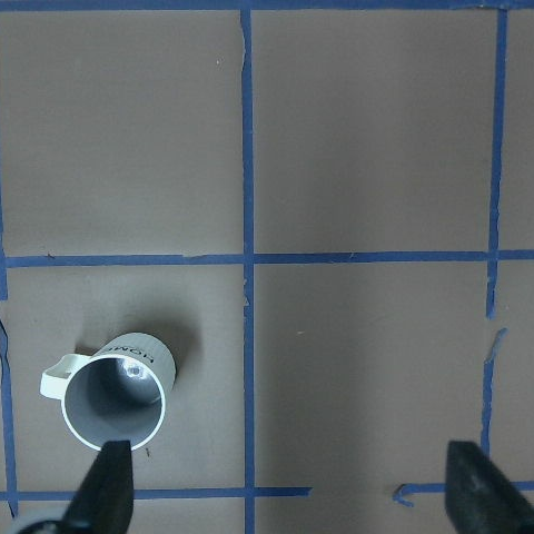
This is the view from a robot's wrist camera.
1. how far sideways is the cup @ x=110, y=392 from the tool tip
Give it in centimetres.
14.8 cm left
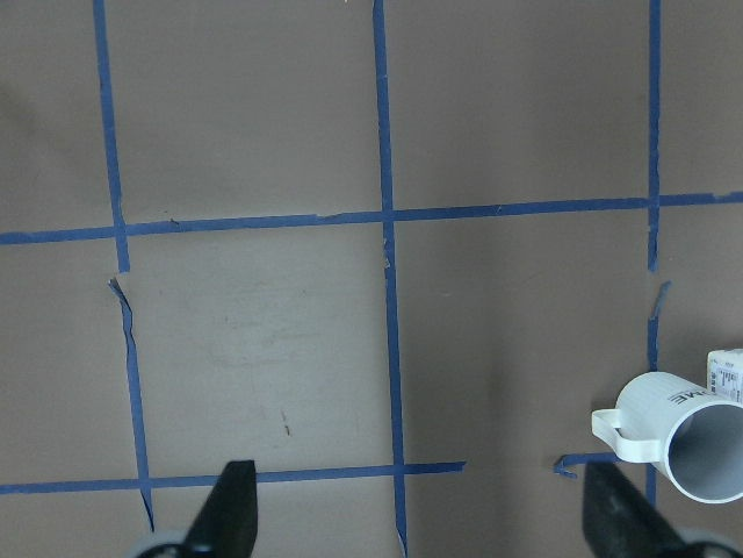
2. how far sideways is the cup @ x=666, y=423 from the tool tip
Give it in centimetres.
21.1 cm right
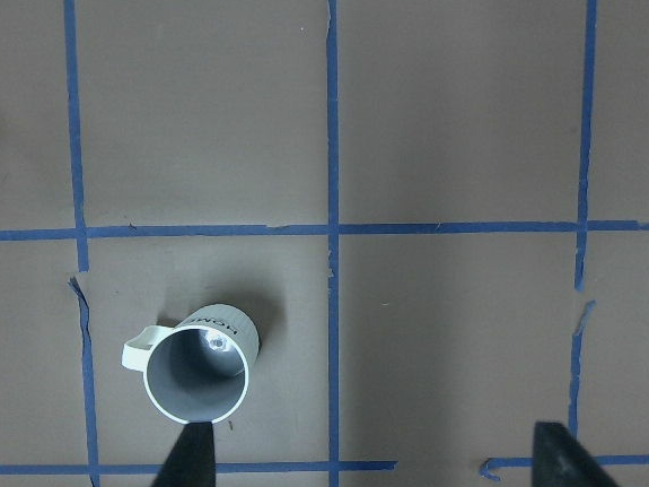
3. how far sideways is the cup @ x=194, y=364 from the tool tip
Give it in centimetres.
14.6 cm left
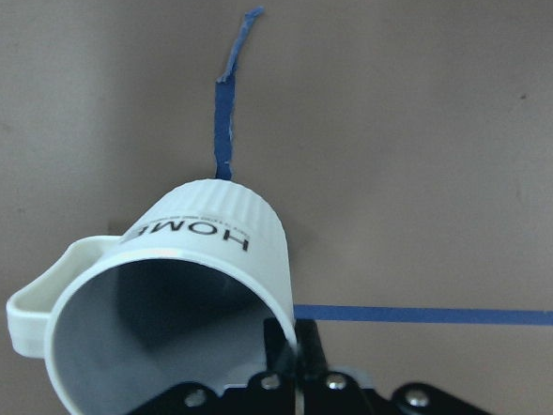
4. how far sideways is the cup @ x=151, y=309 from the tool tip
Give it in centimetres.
6.5 cm left
